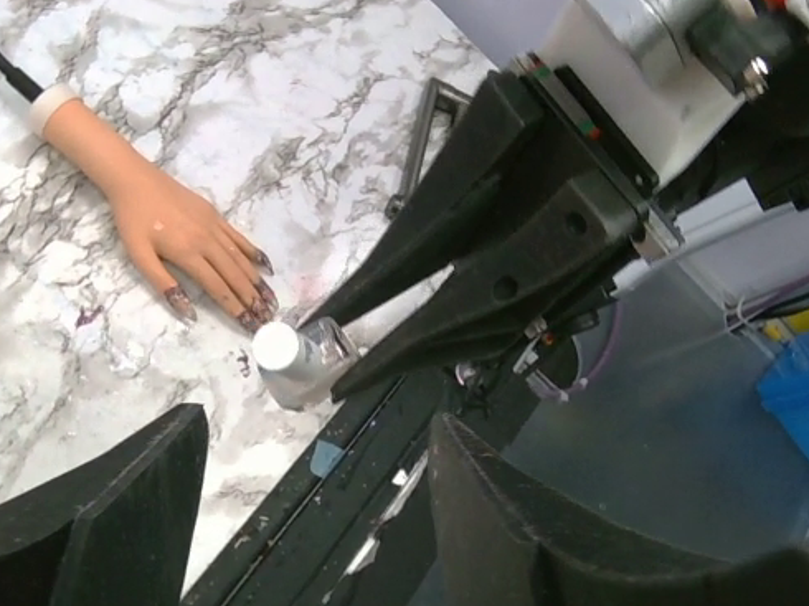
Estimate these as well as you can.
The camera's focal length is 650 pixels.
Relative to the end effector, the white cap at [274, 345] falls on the left.
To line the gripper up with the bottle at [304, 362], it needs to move 5 mm left.
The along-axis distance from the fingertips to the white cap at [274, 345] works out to 51 mm.
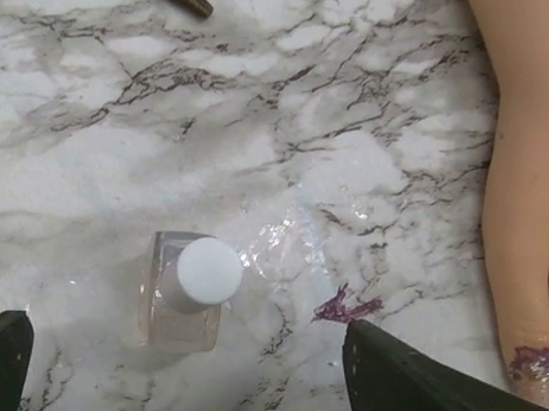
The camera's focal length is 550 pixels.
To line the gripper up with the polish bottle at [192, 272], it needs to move 4 mm right.
